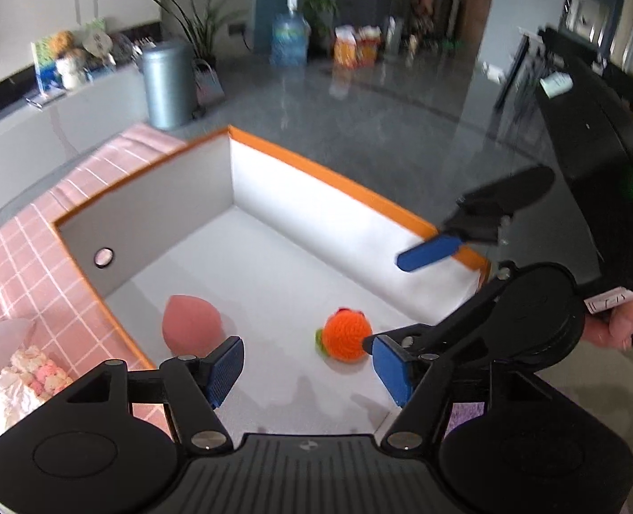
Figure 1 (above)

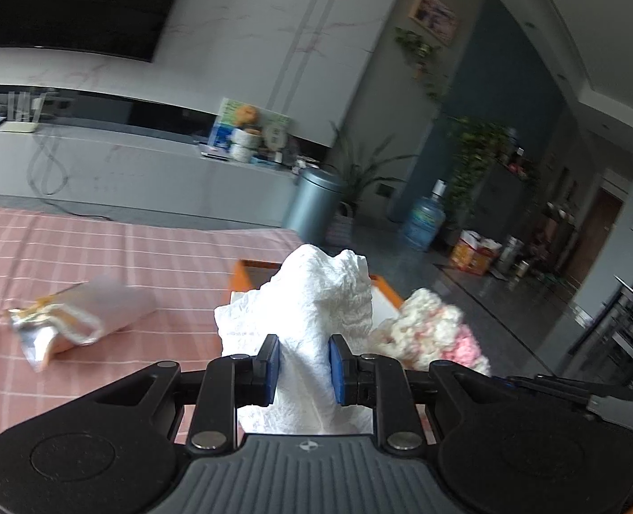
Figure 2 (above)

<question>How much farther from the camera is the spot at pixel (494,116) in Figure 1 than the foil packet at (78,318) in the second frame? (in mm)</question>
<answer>1821 mm</answer>
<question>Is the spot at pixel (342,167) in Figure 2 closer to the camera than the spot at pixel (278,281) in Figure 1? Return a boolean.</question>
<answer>False</answer>
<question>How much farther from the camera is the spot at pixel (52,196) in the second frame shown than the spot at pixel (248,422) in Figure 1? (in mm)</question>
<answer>922 mm</answer>
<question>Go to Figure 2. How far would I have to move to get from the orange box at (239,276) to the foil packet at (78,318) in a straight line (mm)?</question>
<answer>Around 176 mm</answer>
